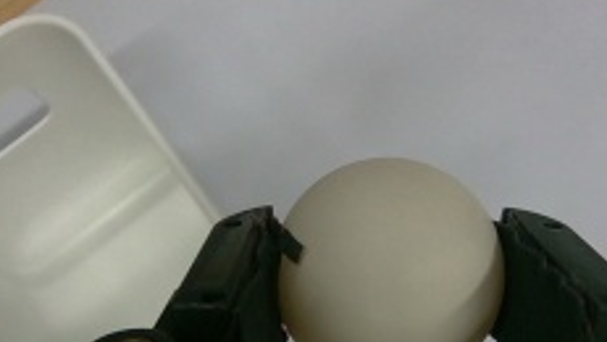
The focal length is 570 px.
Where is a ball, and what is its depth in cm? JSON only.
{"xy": [392, 282], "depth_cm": 9.3}
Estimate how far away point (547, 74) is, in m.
0.256
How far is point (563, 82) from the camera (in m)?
0.255
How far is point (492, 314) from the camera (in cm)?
9.8
